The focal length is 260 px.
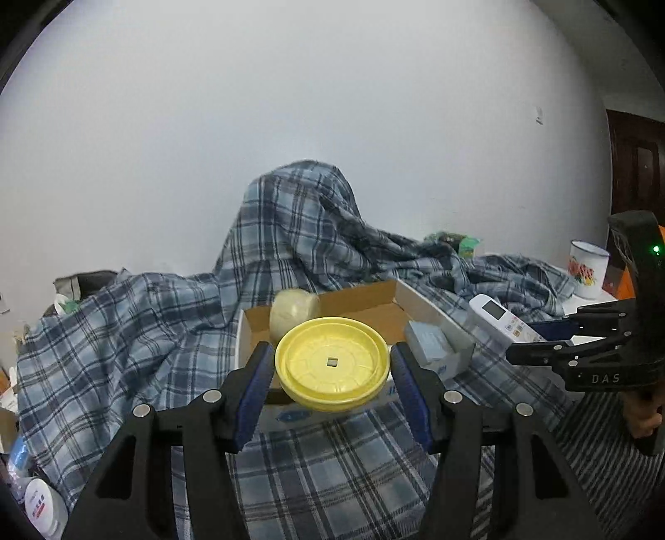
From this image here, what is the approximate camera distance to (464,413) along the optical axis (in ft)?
0.203

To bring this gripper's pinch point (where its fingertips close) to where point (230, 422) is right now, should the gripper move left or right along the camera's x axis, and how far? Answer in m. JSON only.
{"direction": "left", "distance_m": 0.030}

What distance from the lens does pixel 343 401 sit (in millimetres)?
104

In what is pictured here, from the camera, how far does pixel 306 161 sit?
395mm

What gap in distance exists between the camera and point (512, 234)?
2.682 ft

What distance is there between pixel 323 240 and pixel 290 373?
0.289 m

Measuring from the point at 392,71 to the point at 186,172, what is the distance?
52.5cm

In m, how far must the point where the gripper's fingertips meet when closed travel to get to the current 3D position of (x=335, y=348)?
0.005

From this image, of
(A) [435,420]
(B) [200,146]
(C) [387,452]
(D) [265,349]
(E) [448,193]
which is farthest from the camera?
(E) [448,193]

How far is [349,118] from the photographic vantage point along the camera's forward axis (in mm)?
477

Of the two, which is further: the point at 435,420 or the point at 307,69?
the point at 307,69

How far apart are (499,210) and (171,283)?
973 mm

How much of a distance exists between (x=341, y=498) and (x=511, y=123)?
109.9cm

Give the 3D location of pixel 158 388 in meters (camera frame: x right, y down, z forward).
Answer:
(-0.201, 0.124, 0.225)

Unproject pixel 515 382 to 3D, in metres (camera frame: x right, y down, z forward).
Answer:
(0.203, 0.113, 0.213)

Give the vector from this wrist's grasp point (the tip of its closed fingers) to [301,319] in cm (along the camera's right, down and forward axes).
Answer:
(-3.4, 0.8, 15.1)

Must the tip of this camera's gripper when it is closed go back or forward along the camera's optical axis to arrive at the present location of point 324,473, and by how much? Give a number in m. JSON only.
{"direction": "forward", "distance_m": 0.032}

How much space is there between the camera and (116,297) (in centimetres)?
29.4

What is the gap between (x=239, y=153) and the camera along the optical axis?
17.02 inches

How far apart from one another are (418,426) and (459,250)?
525mm

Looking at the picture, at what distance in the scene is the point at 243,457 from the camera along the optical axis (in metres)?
0.175

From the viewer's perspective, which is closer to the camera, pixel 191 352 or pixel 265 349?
pixel 265 349

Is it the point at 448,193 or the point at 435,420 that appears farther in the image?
the point at 448,193

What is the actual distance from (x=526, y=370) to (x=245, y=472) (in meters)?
0.310

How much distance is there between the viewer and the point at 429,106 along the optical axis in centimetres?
52.0

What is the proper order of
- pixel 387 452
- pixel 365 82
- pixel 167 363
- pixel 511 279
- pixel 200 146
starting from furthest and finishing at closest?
pixel 365 82 → pixel 200 146 → pixel 511 279 → pixel 167 363 → pixel 387 452

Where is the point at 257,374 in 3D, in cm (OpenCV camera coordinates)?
(-2.8, 3.5, 8.9)
